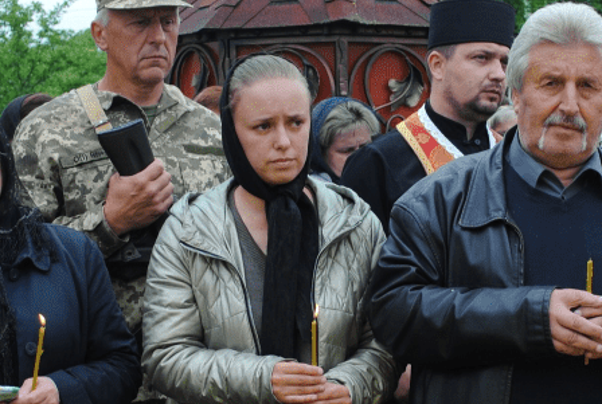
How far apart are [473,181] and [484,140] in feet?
4.52

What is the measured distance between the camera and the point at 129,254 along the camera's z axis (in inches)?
139

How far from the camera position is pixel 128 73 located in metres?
3.84

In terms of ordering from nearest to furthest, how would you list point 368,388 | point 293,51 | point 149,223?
point 368,388 → point 149,223 → point 293,51

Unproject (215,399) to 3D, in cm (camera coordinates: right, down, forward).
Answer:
(-22, 51, 282)

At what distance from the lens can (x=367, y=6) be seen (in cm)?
1129

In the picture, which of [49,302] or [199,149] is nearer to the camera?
[49,302]

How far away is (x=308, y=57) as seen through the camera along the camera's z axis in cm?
1119

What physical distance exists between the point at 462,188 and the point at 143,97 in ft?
4.61

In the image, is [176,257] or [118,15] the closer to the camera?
[176,257]

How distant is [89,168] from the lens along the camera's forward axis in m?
3.67

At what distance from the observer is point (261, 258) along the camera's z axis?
3.08 m

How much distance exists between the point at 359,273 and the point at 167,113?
1.14 metres

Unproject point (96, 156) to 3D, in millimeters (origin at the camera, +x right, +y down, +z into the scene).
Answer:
(-689, -153, 3686)

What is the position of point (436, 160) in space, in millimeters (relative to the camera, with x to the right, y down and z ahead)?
(503, -155, 4061)

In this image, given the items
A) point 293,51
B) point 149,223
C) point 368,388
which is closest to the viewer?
point 368,388

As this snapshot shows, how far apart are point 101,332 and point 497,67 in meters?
1.94

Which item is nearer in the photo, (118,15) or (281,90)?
(281,90)

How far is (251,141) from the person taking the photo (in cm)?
307

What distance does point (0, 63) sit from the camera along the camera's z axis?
29.7 metres

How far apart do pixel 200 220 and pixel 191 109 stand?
990 millimetres

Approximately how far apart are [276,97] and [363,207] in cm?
43

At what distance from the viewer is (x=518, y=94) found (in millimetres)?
2953
